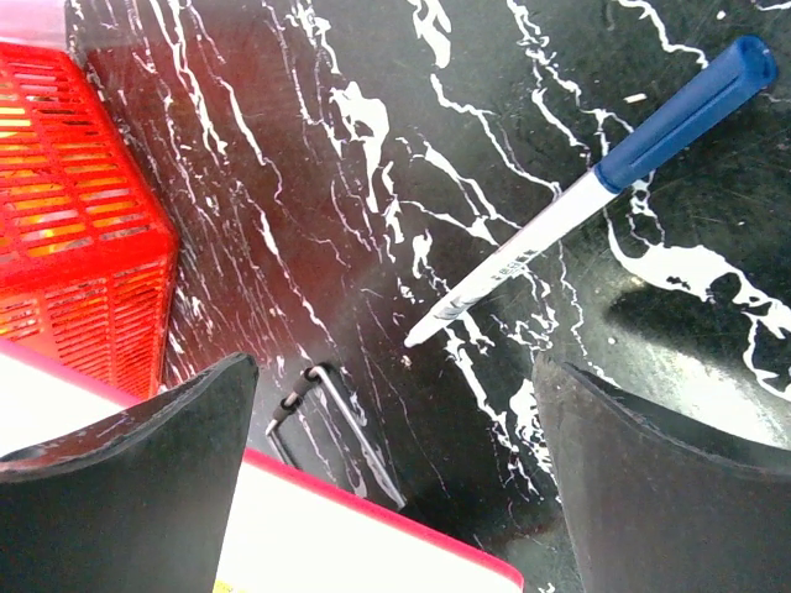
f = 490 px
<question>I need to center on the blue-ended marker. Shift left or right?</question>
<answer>right</answer>
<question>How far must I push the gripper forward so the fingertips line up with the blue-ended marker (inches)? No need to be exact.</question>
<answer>1 in</answer>
